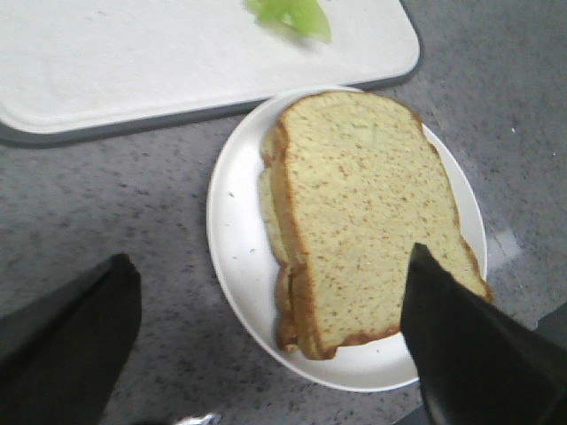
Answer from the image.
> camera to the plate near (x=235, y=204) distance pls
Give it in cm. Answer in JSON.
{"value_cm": 24}
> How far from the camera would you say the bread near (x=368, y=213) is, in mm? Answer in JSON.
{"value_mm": 234}
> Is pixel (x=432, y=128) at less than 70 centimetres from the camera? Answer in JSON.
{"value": true}
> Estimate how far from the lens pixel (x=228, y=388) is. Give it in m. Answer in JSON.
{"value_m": 0.22}
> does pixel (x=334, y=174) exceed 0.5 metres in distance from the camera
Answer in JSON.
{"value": false}
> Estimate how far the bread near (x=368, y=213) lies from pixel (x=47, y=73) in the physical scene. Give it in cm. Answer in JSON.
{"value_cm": 19}
